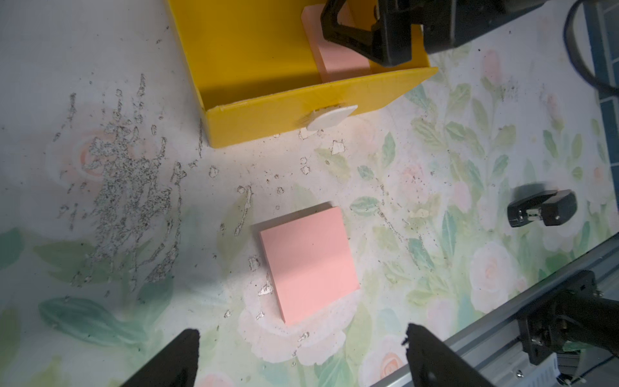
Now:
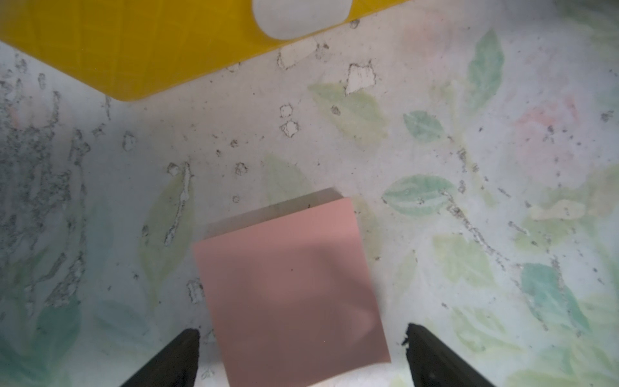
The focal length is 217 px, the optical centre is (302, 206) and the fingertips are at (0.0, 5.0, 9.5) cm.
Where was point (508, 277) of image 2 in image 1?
[403, 245]
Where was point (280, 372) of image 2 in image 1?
[308, 301]
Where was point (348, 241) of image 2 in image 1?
[339, 229]
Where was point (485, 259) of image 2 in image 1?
[394, 237]
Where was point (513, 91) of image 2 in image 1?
[399, 159]
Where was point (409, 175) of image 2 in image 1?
[361, 196]
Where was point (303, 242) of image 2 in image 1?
[317, 229]
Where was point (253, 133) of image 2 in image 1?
[286, 171]
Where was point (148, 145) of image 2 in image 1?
[225, 175]
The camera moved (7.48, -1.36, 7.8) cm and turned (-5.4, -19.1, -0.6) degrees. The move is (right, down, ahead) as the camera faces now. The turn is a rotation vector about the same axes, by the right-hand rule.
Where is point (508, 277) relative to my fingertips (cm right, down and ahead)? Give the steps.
Match in image 1: (403, 245)
Lens distortion: small
Without the rotation = (403, 245) rotated by (5.4, 19.1, 0.6) degrees = (509, 233)
Shift in y = 233 - 277 = -44 px
Pixels from centre = 233 - 206 = 27 px
Depth = (focal length · move down - pixels from centre · move ahead) / shift = (217 · (-1.36) - 27 · 7.8) / (-44) = (-295.12 - 210.6) / (-44) = -505.72 / (-44) = 11.5 cm
Right of the camera ≈ 11.0 cm
Down from the camera ≈ 3.5 cm
Offset = (right, down, depth) - fingertips = (11.0, 3.5, 11.5) - (0.0, 5.0, 9.5) = (11.0, -1.5, 2.0) cm
Would the fingertips close on that exact spot? no
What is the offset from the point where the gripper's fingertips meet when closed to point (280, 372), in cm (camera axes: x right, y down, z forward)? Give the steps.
Match in image 1: (308, 301)
Lens distortion: small
Without the rotation = (308, 301) rotated by (5.4, 19.1, 0.6) degrees = (381, 283)
Shift in x = 381 - 280 = 101 px
Pixels from centre = 381 - 302 = 79 px
Depth = (focal length · move right - pixels from centre · move ahead) / shift = (217 · 7.48 - 79 · 7.8) / 101 = (1623.16 - 616.2) / 101 = 1006.96 / 101 = 10.0 cm
Right of the camera ≈ -1.0 cm
Down from the camera ≈ 7.2 cm
Offset = (right, down, depth) - fingertips = (-1.0, 7.2, 10.0) - (0.0, 5.0, 9.5) = (-1.0, 2.2, 0.5) cm
Would the fingertips close on that exact spot? no
